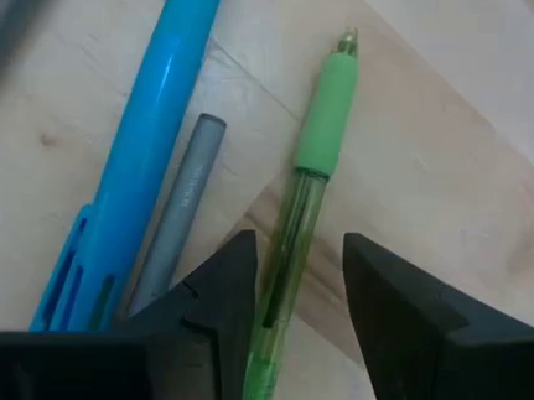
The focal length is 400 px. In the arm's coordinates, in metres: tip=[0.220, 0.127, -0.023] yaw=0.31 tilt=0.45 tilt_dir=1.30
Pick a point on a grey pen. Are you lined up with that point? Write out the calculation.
Grey pen: at (175, 208)
Going straight down, the gripper lands at: (301, 248)
Offset right in the image ≈ -0.034 m
Offset up in the image ≈ 0.012 m
Image right, in the arm's axes = (cos(yaw), sin(yaw)) = (cos(0.31), sin(0.31)) = (0.952, 0.305)
Image up, in the arm's axes = (-sin(yaw), cos(yaw)) = (-0.305, 0.952)
Move = offset right * image right + offset up * image up = -0.034 * (0.952, 0.305) + 0.012 * (-0.305, 0.952) = (-0.036, 0.001) m
New position = tip + move = (0.220, 0.127) + (-0.036, 0.001) = (0.184, 0.128) m
Distance to move = sqrt((-0.036)^2 + 0.001^2) = 0.036 m
Lined up (within 0.02 m)? 0.036 >= 0.02, so no
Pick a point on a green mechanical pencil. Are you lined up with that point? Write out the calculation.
Green mechanical pencil: at (311, 159)
Going straight down, the gripper lands at: (301, 248)
Offset right in the image ≈ -0.001 m
Offset up in the image ≈ 0.023 m
Image right, in the arm's axes = (cos(yaw), sin(yaw)) = (cos(0.31), sin(0.31)) = (0.952, 0.305)
Image up, in the arm's axes = (-sin(yaw), cos(yaw)) = (-0.305, 0.952)
Move = offset right * image right + offset up * image up = -0.001 * (0.952, 0.305) + 0.023 * (-0.305, 0.952) = (-0.008, 0.022) m
New position = tip + move = (0.220, 0.127) + (-0.008, 0.022) = (0.212, 0.149) m
Distance to move = sqrt((-0.008)^2 + 0.022^2) = 0.023 m
Lined up (within 0.02 m)? 0.023 >= 0.02, so no
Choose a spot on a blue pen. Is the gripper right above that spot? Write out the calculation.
Blue pen: at (146, 140)
Going straight down, the gripper lands at: (301, 248)
Offset right in the image ≈ -0.041 m
Offset up in the image ≈ 0.027 m
Image right, in the arm's axes = (cos(yaw), sin(yaw)) = (cos(0.31), sin(0.31)) = (0.952, 0.305)
Image up, in the arm's axes = (-sin(yaw), cos(yaw)) = (-0.305, 0.952)
Move = offset right * image right + offset up * image up = -0.041 * (0.952, 0.305) + 0.027 * (-0.305, 0.952) = (-0.047, 0.013) m
New position = tip + move = (0.220, 0.127) + (-0.047, 0.013) = (0.173, 0.140) m
Distance to move = sqrt((-0.047)^2 + 0.013^2) = 0.049 m
Lined up (within 0.02 m)? 0.049 >= 0.02, so no
